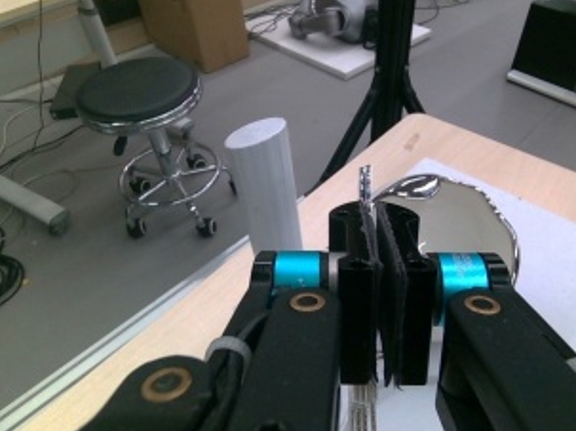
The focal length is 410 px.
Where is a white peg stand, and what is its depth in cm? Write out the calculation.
Location: (255, 145)
Edge pixels: (238, 190), (293, 182)
Apparent size = sqrt((293 - 238)^2 + (190 - 182)^2) = 56 px
True size ≈ 1.8 cm
Depth = focal length * true size / apparent size = 410 * 1.8 / 56 = 13.2 cm
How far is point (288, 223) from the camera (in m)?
0.151
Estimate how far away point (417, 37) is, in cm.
226.6
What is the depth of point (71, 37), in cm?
148.6
